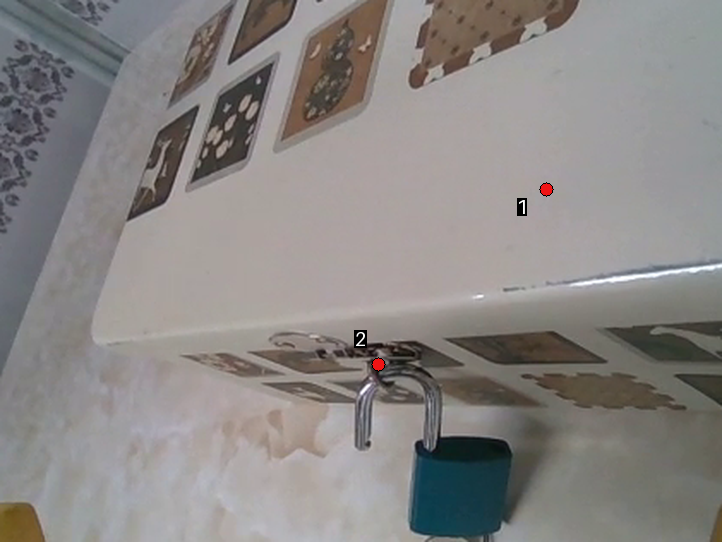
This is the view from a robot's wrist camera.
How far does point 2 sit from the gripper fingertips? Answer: Right now, point 2 is 64 mm from the gripper tips.
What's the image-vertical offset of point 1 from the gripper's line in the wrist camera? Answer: The gripper's vertical error to point 1, expressed in its own frame, is 41 mm up.
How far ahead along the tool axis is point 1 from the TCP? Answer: Projected onto the approach axis, the distance from the fingertips to point 1 comes to 28 mm.
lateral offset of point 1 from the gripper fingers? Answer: The off-center distance of point 1 from the gripper centerline is 25 mm right.
